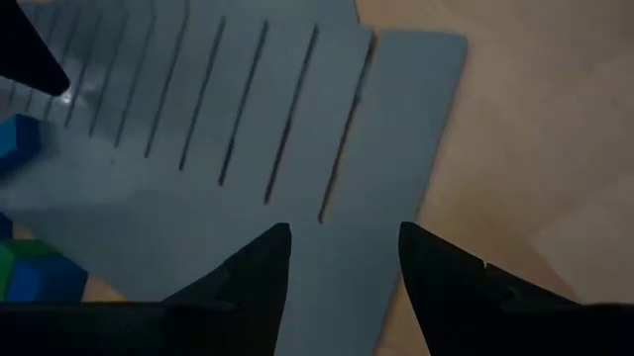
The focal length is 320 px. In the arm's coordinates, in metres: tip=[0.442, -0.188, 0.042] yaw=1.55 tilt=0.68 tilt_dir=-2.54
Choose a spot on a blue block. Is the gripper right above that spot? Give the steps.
Blue block: pixel (21, 146)
Going straight down, the gripper lands at: (378, 237)
Error right in the picture ≈ -0.273 m
Error up in the picture ≈ 0.071 m
Picture right, in the arm's axes = (cos(yaw), sin(yaw)) = (cos(1.55), sin(1.55)) = (0.021, 1.000)
Picture up, in the arm's axes = (-sin(yaw), cos(yaw)) = (-1.000, 0.021)
Move = error right · picture right + error up · picture up = -0.273 · (0.021, 1.000) + 0.071 · (-1.000, 0.021) = (-0.077, -0.272) m
New position = tip + move = (0.442, -0.188) + (-0.077, -0.272) = (0.365, -0.460) m
Length of the move = √((-0.077)² + (-0.272)²) = 0.283 m
Lined up (within 0.02 m)? 0.283 ≥ 0.02, so no
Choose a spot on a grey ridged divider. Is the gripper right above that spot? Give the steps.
Grey ridged divider: pixel (203, 119)
Going straight down, the gripper lands at: (378, 237)
Error right in the picture ≈ -0.100 m
Error up in the picture ≈ 0.070 m
Picture right, in the arm's axes = (cos(yaw), sin(yaw)) = (cos(1.55), sin(1.55)) = (0.021, 1.000)
Picture up, in the arm's axes = (-sin(yaw), cos(yaw)) = (-1.000, 0.021)
Move = error right · picture right + error up · picture up = -0.100 · (0.021, 1.000) + 0.070 · (-1.000, 0.021) = (-0.072, -0.099) m
New position = tip + move = (0.442, -0.188) + (-0.072, -0.099) = (0.370, -0.287) m
Length of the move = √((-0.072)² + (-0.099)²) = 0.122 m
Lined up (within 0.02 m)? 0.122 ≥ 0.02, so no
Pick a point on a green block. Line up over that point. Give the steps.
Green block: pixel (16, 248)
Going straight down, the gripper lands at: (378, 237)
Error right in the picture ≈ -0.247 m
Error up in the picture ≈ -0.006 m
Picture right, in the arm's axes = (cos(yaw), sin(yaw)) = (cos(1.55), sin(1.55)) = (0.021, 1.000)
Picture up, in the arm's axes = (-sin(yaw), cos(yaw)) = (-1.000, 0.021)
Move = error right · picture right + error up · picture up = -0.247 · (0.021, 1.000) + (-0.006) · (-1.000, 0.021) = (0.001, -0.247) m
New position = tip + move = (0.442, -0.188) + (0.001, -0.247) = (0.443, -0.435) m
Length of the move = √(0.001² + (-0.247)²) = 0.247 m
Lined up before the move (within 0.02 m)? 0.247 ≥ 0.02, so no
